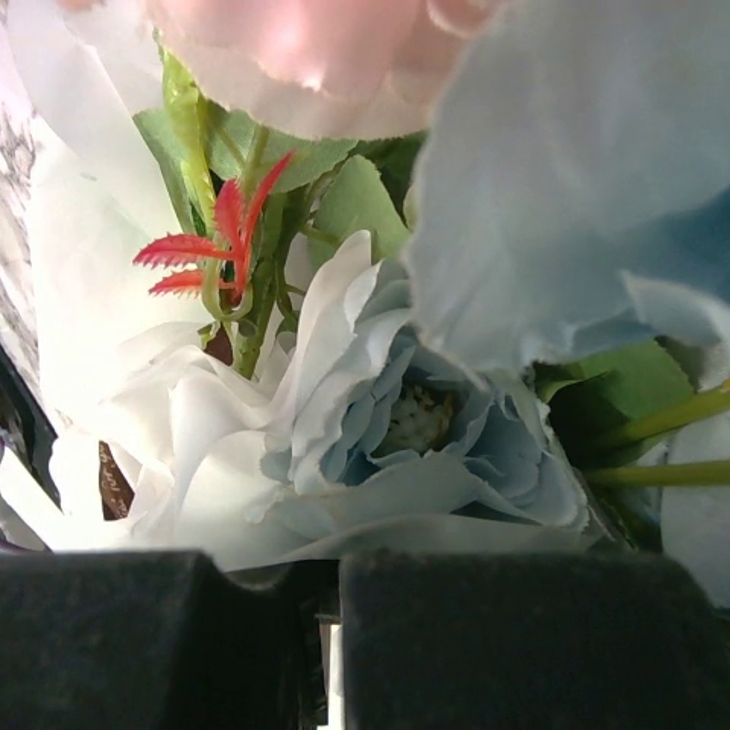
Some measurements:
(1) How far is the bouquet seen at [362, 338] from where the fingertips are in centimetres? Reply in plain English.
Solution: The gap is 7.4 cm.
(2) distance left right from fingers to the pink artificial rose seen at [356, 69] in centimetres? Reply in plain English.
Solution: Estimate: 0.4 cm right.
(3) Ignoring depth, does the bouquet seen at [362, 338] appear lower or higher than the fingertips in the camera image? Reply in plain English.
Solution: In the camera image, the bouquet seen at [362, 338] appears higher than the fingertips.
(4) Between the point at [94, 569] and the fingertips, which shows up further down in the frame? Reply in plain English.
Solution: The point at [94, 569] is further down in the frame.
